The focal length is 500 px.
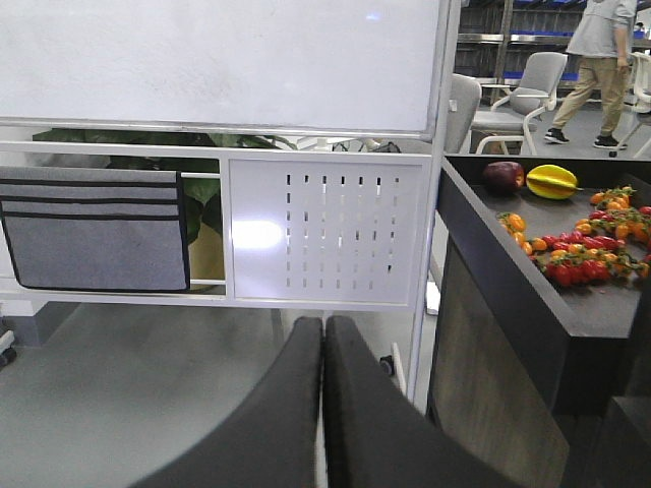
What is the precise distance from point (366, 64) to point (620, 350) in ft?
2.30

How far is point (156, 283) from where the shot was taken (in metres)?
1.19

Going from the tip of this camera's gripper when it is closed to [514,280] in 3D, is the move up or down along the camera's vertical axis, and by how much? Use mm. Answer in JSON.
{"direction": "down", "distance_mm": 38}

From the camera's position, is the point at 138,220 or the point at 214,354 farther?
the point at 214,354

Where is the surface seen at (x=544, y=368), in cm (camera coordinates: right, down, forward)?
(24.9, 15.8, 57.0)

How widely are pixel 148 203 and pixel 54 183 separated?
20.1cm

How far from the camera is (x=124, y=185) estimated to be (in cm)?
108.7

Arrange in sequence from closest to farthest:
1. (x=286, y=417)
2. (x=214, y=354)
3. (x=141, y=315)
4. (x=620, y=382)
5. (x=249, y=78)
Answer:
(x=286, y=417) < (x=620, y=382) < (x=249, y=78) < (x=214, y=354) < (x=141, y=315)

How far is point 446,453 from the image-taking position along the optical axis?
0.07 m

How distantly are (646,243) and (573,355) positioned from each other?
1.635 ft

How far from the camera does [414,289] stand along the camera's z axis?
3.857 feet

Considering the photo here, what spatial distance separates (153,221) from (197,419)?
24.26 inches

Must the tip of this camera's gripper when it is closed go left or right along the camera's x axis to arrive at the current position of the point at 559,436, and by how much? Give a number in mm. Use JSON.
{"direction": "right", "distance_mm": 300}

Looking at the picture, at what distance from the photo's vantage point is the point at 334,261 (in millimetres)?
1168

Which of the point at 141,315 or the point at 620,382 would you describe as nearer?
the point at 620,382

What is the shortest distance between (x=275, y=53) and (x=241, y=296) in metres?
0.56

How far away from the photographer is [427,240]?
3.652ft

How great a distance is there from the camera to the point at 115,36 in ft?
3.24

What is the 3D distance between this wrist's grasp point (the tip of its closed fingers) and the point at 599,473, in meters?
0.44

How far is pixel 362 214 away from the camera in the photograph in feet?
3.67

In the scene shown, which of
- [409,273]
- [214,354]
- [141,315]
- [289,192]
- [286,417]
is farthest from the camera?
[141,315]

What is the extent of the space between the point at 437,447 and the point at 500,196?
1102mm

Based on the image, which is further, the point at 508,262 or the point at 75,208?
the point at 75,208

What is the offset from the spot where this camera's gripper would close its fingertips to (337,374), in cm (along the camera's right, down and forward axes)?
(0.2, -0.4, -2.9)

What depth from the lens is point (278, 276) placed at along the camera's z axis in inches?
46.68

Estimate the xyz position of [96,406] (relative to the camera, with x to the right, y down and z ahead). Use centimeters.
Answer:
(-64.3, 50.6, 144.3)

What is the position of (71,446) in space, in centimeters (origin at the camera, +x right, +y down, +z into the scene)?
(-64.3, 56.0, 130.1)
